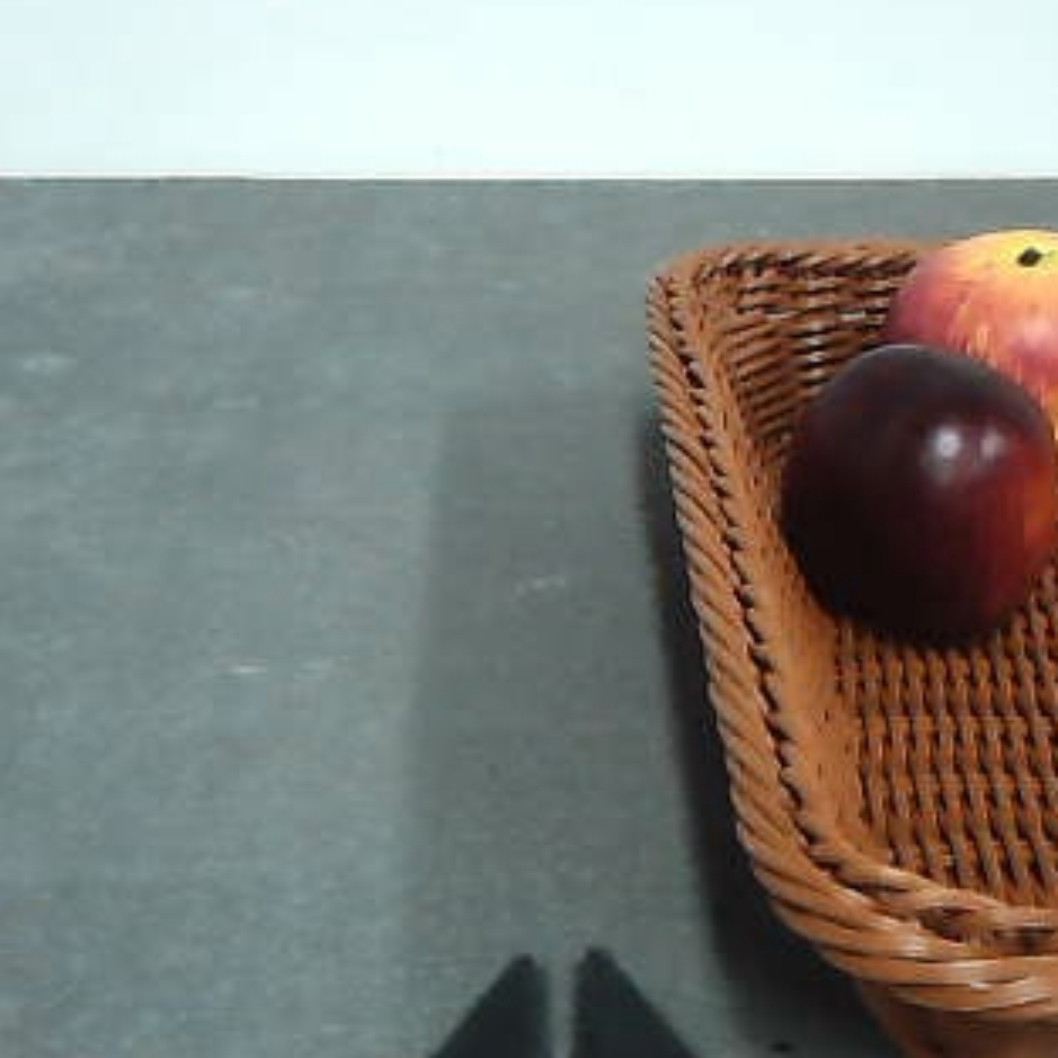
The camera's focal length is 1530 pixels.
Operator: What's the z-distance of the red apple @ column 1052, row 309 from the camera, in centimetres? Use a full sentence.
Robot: Relative to the camera, the red apple @ column 1052, row 309 sits at a depth of 36.9 cm.
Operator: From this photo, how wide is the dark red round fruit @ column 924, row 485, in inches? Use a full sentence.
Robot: Side to side, the width of the dark red round fruit @ column 924, row 485 is about 2.4 in.
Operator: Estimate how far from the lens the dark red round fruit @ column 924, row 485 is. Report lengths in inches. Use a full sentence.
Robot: Seen from the camera, the dark red round fruit @ column 924, row 485 lies at a depth of 13.0 in.
